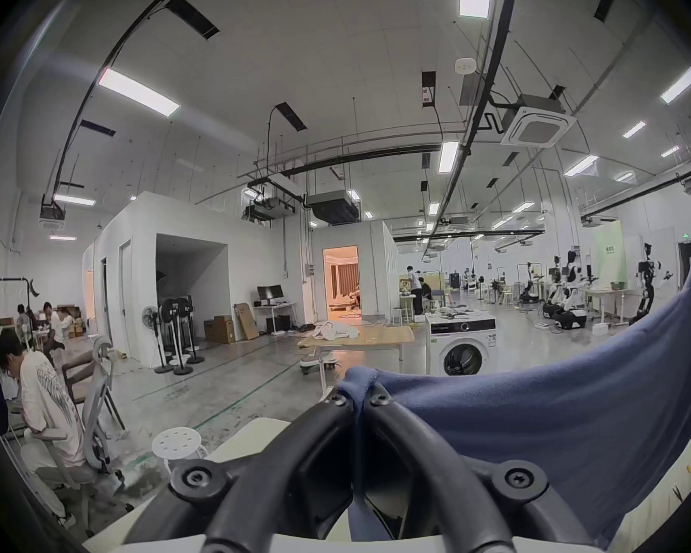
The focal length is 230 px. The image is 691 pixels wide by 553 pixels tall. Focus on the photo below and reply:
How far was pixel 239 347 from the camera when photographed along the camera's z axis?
4.499m

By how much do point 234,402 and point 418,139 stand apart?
7.147m

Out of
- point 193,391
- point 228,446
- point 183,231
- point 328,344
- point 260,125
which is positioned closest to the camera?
point 228,446

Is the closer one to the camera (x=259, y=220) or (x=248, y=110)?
(x=248, y=110)

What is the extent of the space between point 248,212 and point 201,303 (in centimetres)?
283.0

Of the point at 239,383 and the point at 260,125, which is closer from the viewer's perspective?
the point at 239,383

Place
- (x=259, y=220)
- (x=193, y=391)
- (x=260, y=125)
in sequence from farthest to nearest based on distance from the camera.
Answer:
(x=259, y=220) → (x=260, y=125) → (x=193, y=391)

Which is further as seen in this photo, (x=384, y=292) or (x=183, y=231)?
(x=384, y=292)

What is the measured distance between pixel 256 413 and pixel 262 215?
5.591 m

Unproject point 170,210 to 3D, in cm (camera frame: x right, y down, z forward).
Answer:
(-345.2, -131.9, 354.7)

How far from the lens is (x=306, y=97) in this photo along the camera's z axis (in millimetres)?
4074

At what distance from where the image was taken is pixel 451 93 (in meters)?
3.784

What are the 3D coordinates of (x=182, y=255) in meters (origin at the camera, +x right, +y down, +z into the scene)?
(-4.533, -0.625, 5.332)

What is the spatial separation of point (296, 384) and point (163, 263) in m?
5.520

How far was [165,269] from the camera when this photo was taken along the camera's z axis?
5267mm

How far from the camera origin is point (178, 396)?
2.081 metres

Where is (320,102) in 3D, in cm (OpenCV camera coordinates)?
(-63.2, -400.8, 429.1)

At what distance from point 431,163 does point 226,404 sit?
8.628 m

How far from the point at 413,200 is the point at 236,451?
10.132 metres

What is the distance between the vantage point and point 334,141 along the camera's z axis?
5.864 m

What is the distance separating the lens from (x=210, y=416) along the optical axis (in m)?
1.768

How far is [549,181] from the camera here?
4.740m

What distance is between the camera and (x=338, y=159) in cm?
441.0
